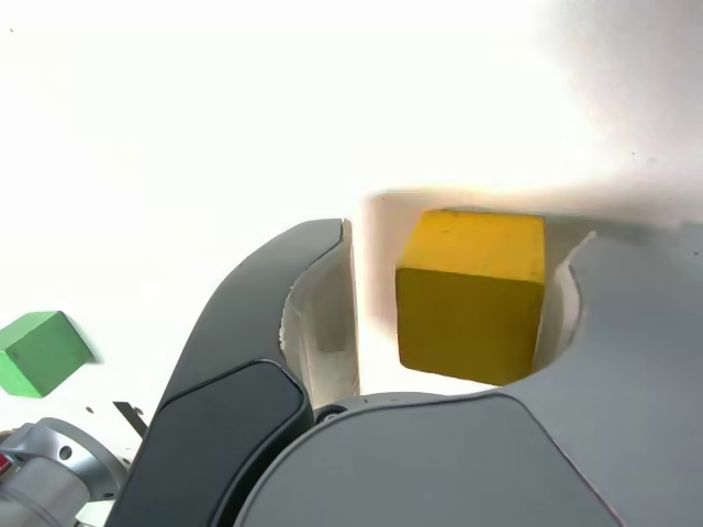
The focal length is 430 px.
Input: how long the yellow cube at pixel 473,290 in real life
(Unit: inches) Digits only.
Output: 2.2
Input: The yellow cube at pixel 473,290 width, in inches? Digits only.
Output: 1.5
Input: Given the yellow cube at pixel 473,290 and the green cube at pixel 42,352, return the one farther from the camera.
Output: green cube
